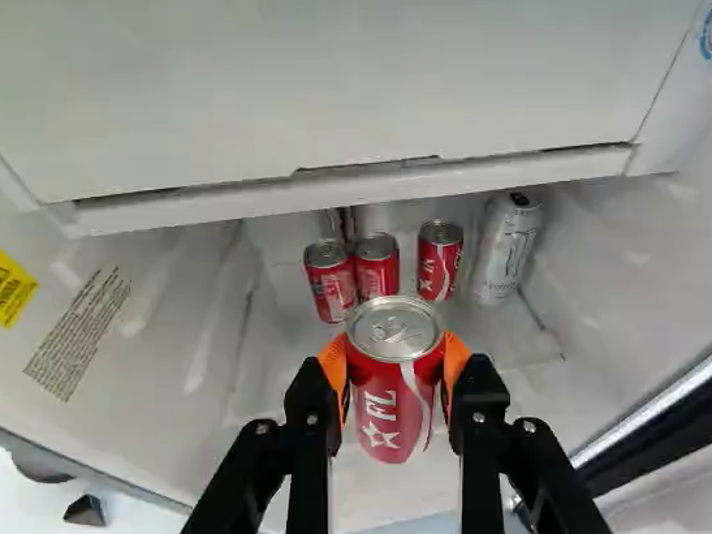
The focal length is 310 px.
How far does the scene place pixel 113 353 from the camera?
8.45 inches

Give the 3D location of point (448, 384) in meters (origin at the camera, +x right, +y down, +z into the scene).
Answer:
(0.044, 0.057, 0.141)

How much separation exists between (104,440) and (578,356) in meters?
0.416

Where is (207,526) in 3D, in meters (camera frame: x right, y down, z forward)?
(-0.043, 0.075, 0.088)

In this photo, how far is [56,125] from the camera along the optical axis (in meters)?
0.142

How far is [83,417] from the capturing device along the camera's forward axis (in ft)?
0.603

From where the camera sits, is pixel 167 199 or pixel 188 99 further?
pixel 167 199

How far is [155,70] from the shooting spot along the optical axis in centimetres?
13.5

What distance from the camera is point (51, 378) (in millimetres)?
170

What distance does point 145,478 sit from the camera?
0.744 ft

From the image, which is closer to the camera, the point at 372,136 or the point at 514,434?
the point at 514,434

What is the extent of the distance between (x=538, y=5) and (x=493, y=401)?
16.5 centimetres

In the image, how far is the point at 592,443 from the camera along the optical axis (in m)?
0.310

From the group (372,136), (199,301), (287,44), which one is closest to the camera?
(287,44)

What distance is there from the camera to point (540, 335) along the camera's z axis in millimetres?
366

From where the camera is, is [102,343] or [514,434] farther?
[102,343]

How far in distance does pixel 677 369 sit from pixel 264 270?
1.728ft

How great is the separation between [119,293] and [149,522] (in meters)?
0.623

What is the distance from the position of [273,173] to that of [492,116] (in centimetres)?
11.9

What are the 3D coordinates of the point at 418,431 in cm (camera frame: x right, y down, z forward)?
(3.8, 10.2, 18.1)

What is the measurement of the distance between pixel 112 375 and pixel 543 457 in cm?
24.6

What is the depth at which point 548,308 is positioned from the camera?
0.358 meters

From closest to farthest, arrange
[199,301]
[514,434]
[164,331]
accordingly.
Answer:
[514,434]
[164,331]
[199,301]
